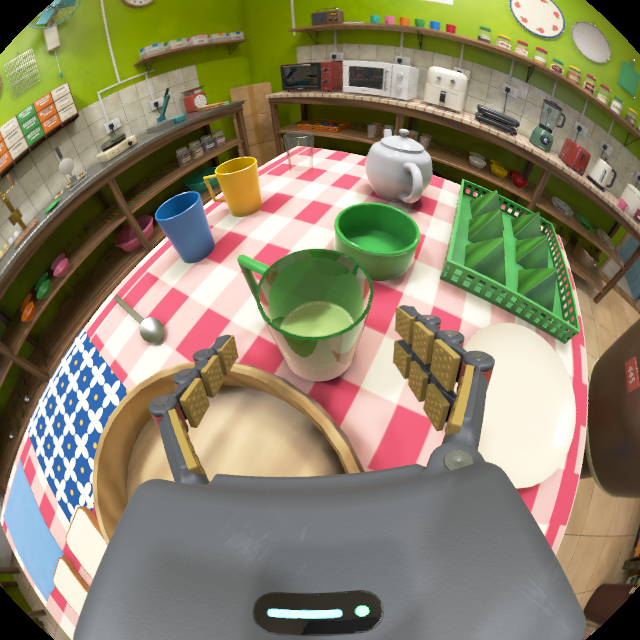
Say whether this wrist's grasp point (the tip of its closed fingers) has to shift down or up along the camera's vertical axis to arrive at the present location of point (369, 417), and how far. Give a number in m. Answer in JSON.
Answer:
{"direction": "down", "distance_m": 0.085}

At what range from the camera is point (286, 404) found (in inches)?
9.87

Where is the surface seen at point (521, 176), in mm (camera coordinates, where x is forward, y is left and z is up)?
(1255, -1547, 1102)

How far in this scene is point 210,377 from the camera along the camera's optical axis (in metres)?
0.128

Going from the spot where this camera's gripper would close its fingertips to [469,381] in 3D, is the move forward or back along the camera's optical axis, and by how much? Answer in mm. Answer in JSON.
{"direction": "back", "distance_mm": 90}

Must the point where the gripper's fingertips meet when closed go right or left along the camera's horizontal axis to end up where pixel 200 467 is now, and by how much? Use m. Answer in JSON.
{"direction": "left", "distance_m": 0.039}

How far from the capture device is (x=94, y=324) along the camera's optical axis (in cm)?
32.4

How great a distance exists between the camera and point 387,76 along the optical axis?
102.8 centimetres

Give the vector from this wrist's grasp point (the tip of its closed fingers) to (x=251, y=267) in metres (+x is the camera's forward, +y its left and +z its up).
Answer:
(0.061, 0.062, 0.067)

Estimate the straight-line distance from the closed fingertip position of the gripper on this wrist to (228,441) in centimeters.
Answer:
15.5

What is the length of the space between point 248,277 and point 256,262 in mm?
30

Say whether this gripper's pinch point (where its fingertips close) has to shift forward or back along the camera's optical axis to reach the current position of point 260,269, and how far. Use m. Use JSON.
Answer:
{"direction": "forward", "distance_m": 0.056}

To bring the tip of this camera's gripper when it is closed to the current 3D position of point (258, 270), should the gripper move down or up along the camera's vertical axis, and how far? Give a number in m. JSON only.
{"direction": "up", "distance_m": 0.064}

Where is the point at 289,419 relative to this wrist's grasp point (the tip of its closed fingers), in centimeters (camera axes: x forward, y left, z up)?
(7.4, 2.8, -8.4)

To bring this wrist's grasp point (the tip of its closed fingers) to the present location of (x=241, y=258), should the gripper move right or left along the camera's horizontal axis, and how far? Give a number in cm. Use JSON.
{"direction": "left", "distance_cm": 7.4}

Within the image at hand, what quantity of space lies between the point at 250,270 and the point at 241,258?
19mm

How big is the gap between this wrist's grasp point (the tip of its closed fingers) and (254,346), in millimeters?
151

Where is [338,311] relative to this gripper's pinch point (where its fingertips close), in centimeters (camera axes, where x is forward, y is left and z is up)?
(10.8, -2.4, 2.7)

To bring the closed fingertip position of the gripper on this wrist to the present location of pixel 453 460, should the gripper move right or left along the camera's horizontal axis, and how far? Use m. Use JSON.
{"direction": "right", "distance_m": 0.035}
